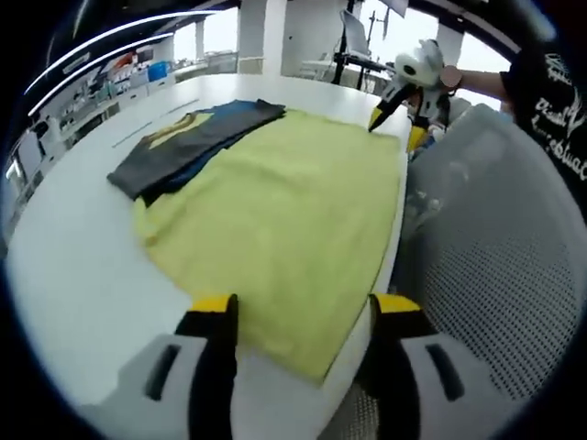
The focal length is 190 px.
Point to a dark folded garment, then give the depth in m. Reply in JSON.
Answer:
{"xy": [183, 142], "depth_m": 0.250}

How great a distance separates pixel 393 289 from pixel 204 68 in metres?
3.284

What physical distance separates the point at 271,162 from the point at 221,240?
0.117 meters

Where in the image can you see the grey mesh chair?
(495,238)

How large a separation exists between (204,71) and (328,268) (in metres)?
3.333

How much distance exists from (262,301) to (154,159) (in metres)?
0.258

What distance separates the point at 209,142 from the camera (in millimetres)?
247

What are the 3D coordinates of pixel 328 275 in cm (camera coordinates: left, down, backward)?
(-2.1, 4.5, -14.1)

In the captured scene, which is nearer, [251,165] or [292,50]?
[251,165]

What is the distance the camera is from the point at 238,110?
1.118 ft

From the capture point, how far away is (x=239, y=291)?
4.98 inches

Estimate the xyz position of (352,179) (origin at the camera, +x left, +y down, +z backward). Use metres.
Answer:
(-0.060, -0.044, -0.220)

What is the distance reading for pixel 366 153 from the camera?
0.874ft

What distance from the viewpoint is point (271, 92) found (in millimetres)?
480

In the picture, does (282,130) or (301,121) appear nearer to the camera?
(282,130)

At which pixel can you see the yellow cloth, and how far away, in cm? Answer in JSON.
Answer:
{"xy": [275, 202], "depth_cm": 18.6}

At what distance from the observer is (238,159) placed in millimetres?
224

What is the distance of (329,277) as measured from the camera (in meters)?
0.140

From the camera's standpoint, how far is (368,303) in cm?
12.8

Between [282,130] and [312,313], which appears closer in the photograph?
[312,313]

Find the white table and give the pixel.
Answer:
[73,266]
